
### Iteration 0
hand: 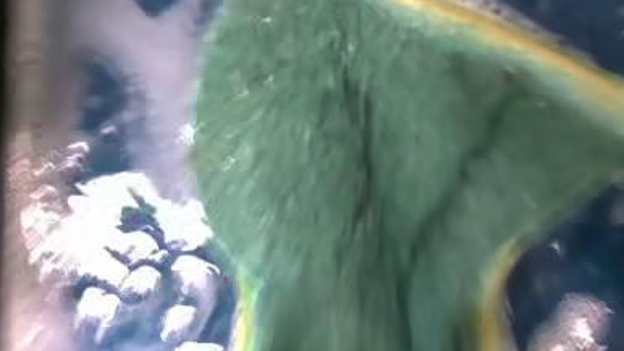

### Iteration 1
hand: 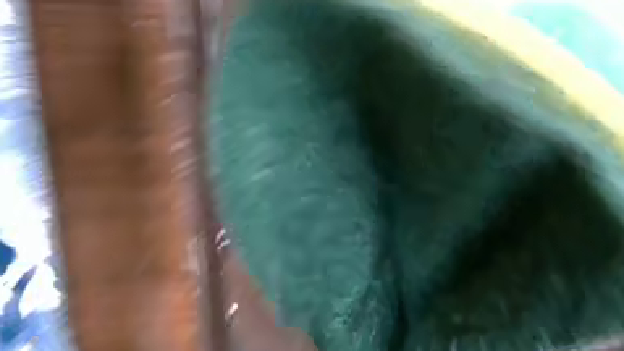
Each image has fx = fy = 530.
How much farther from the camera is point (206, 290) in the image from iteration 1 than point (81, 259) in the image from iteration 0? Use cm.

9.7 centimeters

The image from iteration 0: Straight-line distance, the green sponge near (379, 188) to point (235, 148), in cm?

3.1 centimeters

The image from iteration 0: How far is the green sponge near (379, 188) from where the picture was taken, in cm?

10.1 centimeters

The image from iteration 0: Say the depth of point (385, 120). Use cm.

9.8 centimeters

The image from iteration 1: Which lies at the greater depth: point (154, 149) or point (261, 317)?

point (261, 317)

